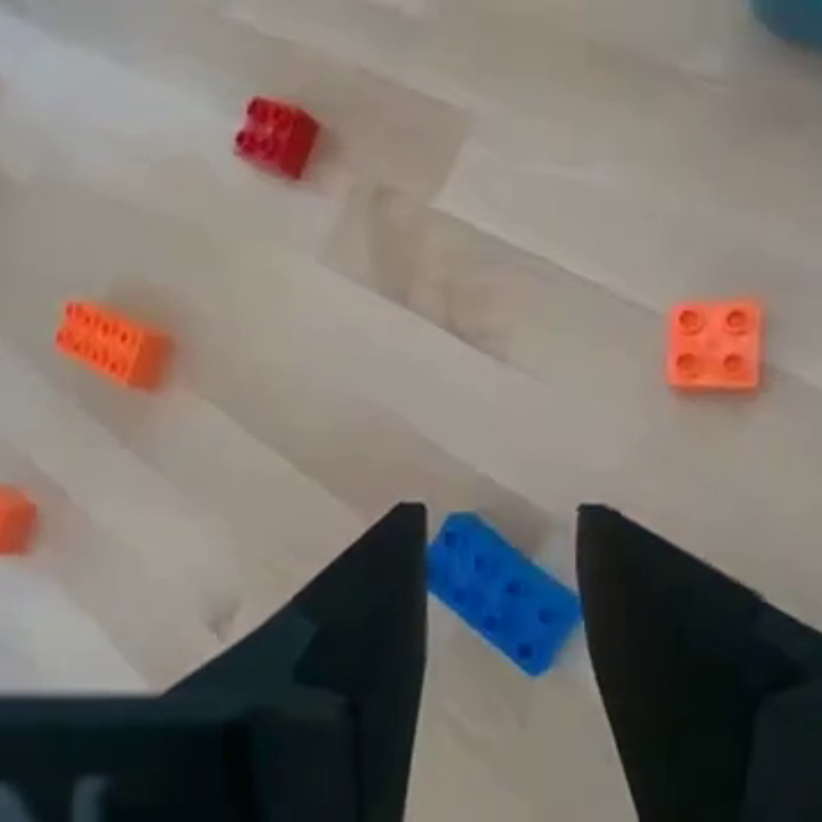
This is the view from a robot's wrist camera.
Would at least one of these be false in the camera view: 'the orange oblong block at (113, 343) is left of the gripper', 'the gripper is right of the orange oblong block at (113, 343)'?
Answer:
no
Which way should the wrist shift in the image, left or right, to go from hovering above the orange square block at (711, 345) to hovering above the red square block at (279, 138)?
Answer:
left
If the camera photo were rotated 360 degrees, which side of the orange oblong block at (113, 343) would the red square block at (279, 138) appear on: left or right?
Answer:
right
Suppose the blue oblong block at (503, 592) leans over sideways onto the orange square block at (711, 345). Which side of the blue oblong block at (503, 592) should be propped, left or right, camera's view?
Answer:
right
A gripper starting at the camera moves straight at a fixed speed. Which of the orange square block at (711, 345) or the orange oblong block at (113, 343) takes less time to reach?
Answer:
the orange square block
